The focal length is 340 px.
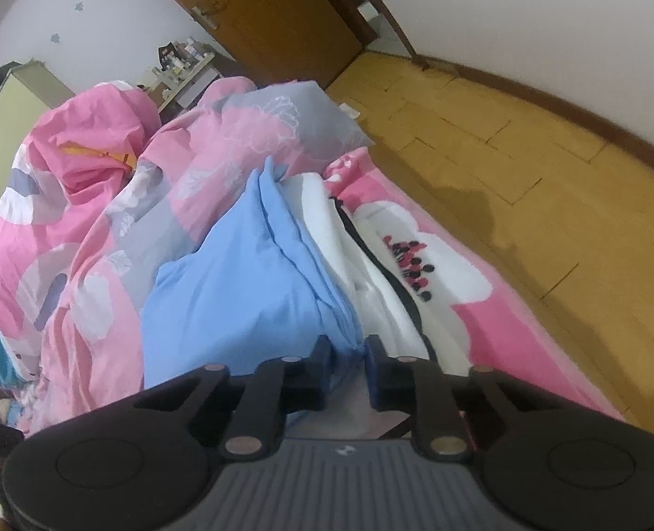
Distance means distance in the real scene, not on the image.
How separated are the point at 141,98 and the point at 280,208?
0.633 metres

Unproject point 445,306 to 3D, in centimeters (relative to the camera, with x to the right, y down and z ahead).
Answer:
(10.2, 3.6, 28.8)

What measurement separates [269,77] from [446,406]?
227.1 cm

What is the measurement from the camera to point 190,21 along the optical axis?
1730 mm

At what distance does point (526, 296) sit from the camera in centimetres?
70.0

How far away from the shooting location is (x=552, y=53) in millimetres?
690

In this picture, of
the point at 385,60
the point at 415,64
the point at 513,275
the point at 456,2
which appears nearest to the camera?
the point at 513,275

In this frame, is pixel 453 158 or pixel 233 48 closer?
pixel 453 158

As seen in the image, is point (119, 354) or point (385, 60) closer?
point (119, 354)

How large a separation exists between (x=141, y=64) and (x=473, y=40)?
2.050m

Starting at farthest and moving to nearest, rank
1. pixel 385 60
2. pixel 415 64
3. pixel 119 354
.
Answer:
pixel 385 60 → pixel 415 64 → pixel 119 354

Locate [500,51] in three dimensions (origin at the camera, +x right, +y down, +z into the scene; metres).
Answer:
(0.582, -0.734, 0.914)

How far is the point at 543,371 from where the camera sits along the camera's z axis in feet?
0.697

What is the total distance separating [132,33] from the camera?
1.670m

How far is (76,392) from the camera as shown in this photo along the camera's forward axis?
51.7cm

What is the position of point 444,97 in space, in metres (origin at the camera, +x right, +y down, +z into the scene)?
(0.491, -0.711, 1.287)

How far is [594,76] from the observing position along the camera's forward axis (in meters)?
0.603

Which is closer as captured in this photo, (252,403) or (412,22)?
(252,403)

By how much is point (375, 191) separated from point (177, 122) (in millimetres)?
464

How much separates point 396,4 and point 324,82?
0.951m

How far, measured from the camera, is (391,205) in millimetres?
411

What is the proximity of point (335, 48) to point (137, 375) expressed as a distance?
93.06 inches

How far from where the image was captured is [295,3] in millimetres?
1806
